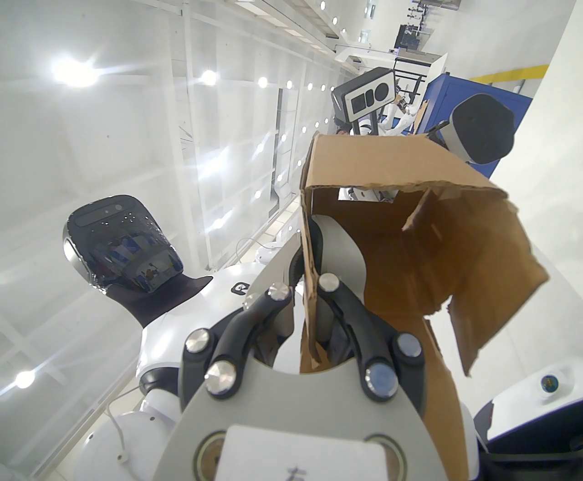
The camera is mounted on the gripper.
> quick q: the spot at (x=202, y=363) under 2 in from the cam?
No.
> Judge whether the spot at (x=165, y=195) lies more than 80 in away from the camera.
Yes.
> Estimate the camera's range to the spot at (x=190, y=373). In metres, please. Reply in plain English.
The distance from the camera to the spot at (x=190, y=373) is 0.063 m.
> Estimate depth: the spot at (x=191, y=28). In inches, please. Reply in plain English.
The estimated depth of the spot at (x=191, y=28) from the camera is 132.2 in.
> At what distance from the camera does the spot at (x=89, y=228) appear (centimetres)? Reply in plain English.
From the viewpoint of this photo, the spot at (x=89, y=228) is 37.2 cm away.
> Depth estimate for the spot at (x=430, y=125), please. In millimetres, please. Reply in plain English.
From where the picture was taken, the spot at (x=430, y=125) is about 1135 mm away.
